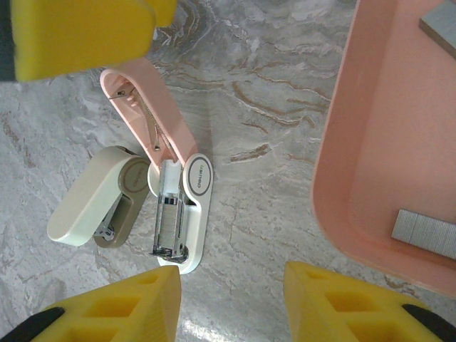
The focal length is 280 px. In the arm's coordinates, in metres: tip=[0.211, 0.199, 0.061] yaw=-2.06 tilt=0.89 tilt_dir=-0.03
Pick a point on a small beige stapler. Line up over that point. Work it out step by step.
Small beige stapler: pixel (93, 206)
Spot straight below the gripper: (279, 273)
Error right in the picture ≈ -0.094 m
Error up in the picture ≈ 0.037 m
Picture right, in the arm's axes = (cos(yaw), sin(yaw)) = (cos(-2.06), sin(-2.06)) = (-0.470, -0.883)
Picture up, in the arm's axes = (-sin(yaw), cos(yaw)) = (0.883, -0.470)
Move = error right × picture right + error up × picture up = -0.094 × (-0.470, -0.883) + 0.037 × (0.883, -0.470) = (0.077, 0.066) m
Target = tip + move = (0.211, 0.199) + (0.077, 0.066) = (0.288, 0.265) m
Length of the move = √(0.077² + 0.066²) = 0.101 m
Lined up before the move (within 0.02 m)? 0.101 ≥ 0.02, so no
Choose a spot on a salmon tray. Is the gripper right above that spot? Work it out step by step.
Salmon tray: pixel (342, 142)
Spot straight below the gripper: (279, 273)
Error right in the picture ≈ 0.038 m
Error up in the picture ≈ 0.048 m
Picture right, in the arm's axes = (cos(yaw), sin(yaw)) = (cos(-2.06), sin(-2.06)) = (-0.470, -0.883)
Picture up, in the arm's axes = (-sin(yaw), cos(yaw)) = (0.883, -0.470)
Move = error right × picture right + error up × picture up = 0.038 × (-0.470, -0.883) + 0.048 × (0.883, -0.470) = (0.025, -0.056) m
Target = tip + move = (0.211, 0.199) + (0.025, -0.056) = (0.236, 0.143) m
Length of the move = √(0.025² + (-0.056)²) = 0.061 m
Lined up (within 0.02 m)? 0.061 ≥ 0.02, so no
